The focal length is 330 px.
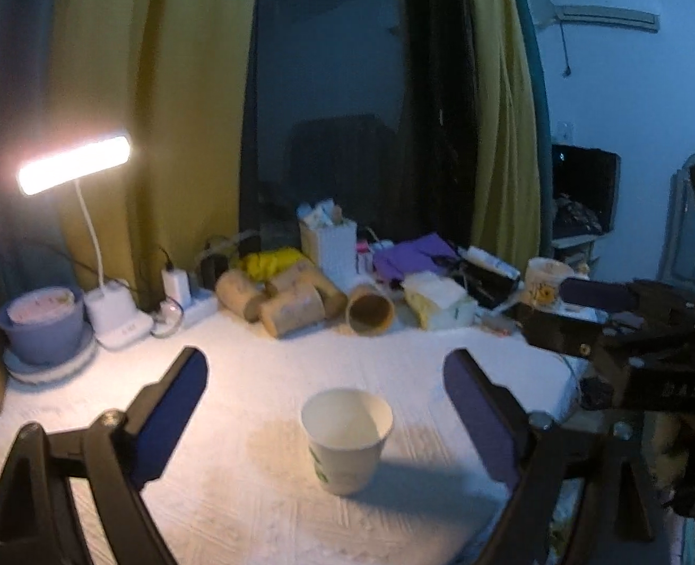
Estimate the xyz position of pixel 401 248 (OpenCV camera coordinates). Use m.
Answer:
(0.128, -0.079, 0.755)

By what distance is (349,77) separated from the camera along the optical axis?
0.84 m

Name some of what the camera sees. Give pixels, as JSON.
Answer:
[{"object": "paper cup", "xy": [347, 440]}]

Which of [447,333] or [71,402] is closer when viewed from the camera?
[71,402]

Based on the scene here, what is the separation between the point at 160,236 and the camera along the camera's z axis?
1.641ft

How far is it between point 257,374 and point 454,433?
0.833 ft

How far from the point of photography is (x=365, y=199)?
1.03 metres

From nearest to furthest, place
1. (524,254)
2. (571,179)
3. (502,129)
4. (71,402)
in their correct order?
(71,402), (502,129), (524,254), (571,179)

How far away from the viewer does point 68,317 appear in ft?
1.07

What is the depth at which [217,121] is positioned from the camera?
1.604 feet

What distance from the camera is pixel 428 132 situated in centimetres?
113.6

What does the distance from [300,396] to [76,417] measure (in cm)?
28.6

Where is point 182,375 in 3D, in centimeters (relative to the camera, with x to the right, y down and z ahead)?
(-5.2, 3.1, 9.1)

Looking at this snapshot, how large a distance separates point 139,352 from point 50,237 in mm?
244

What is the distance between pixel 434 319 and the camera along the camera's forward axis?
19.47 inches

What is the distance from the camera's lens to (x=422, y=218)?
4.164ft

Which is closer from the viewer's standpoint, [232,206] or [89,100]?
[89,100]

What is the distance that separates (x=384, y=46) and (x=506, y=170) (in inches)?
25.07
